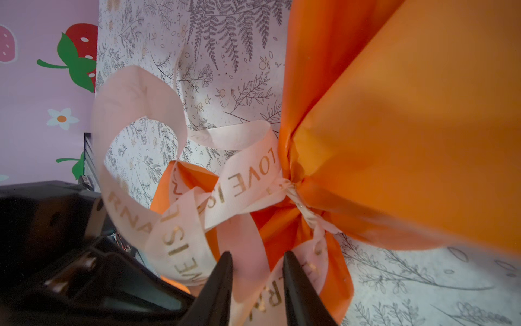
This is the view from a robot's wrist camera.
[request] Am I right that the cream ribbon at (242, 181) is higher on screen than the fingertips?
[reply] yes
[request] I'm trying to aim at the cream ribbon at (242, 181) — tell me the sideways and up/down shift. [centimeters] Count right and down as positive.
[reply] [-0.6, -3.7]
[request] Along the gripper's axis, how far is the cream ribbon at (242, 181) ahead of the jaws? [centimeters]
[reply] 1.6
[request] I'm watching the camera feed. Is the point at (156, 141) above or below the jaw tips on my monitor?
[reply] above
